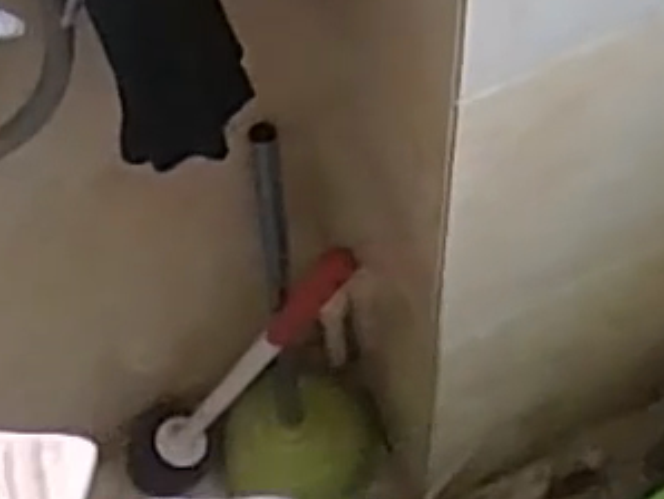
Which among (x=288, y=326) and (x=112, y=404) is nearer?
(x=288, y=326)

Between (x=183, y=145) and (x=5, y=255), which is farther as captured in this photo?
(x=5, y=255)

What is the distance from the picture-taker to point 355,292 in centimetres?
114.6

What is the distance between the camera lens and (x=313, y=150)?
2.971 feet

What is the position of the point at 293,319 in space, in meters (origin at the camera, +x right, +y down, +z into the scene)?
(-0.032, 0.058, 1.059)

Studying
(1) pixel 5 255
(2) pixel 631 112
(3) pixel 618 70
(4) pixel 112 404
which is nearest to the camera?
(3) pixel 618 70

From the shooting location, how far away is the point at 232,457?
52.24 inches

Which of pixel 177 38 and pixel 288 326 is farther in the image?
pixel 288 326

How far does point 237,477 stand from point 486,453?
0.28 m

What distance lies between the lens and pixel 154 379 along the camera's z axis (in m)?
1.32

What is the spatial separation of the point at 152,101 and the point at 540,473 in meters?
0.96

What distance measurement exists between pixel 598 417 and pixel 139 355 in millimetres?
482

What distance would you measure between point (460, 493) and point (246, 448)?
0.27 meters

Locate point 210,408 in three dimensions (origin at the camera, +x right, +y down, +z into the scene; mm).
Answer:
(-114, 150, 1208)

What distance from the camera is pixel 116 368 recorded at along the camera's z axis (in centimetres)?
134.0

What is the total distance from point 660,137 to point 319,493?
878mm

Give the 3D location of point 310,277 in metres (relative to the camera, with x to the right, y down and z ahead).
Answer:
(-0.017, 0.022, 1.016)

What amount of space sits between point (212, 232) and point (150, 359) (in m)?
0.20

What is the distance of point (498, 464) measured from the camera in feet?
4.60

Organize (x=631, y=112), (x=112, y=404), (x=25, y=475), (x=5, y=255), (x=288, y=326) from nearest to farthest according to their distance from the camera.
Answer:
1. (x=25, y=475)
2. (x=631, y=112)
3. (x=5, y=255)
4. (x=288, y=326)
5. (x=112, y=404)

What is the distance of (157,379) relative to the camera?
132.0 centimetres

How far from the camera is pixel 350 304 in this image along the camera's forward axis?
3.826ft

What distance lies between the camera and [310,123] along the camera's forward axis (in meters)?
0.88
